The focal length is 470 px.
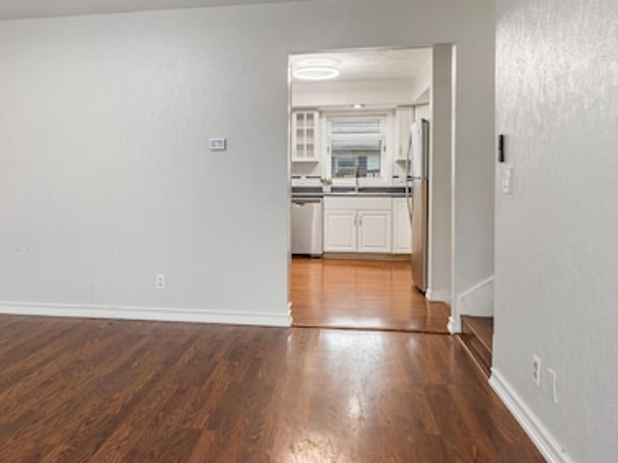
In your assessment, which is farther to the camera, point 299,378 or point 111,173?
point 111,173

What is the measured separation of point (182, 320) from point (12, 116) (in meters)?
2.23

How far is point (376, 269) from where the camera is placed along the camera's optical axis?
615 cm

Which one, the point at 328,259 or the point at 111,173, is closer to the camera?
the point at 111,173

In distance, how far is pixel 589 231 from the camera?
168cm

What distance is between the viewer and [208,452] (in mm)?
1929

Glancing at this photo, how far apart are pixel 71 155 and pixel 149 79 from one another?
0.91 meters

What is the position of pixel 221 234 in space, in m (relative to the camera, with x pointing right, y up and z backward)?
(-0.71, -0.02, -3.69)

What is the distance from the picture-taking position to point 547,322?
2.03 meters

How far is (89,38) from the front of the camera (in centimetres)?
357

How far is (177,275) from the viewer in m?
3.73

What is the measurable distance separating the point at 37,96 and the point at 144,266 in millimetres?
1681

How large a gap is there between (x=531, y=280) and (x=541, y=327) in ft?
0.66

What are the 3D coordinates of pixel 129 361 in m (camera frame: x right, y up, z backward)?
(-1.12, -0.80, -2.86)

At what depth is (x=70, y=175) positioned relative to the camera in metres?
3.69

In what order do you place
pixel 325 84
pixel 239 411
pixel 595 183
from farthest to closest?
pixel 325 84 → pixel 239 411 → pixel 595 183

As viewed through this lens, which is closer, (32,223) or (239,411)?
(239,411)

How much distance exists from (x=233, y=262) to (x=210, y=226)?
340 mm

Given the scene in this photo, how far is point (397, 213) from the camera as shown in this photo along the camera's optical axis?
6732mm

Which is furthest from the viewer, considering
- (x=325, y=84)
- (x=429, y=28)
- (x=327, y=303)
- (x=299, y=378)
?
(x=325, y=84)

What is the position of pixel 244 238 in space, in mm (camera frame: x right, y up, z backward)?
(-521, -44, -3680)

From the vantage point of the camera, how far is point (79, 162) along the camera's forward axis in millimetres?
3677

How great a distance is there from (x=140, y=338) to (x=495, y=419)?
227 centimetres
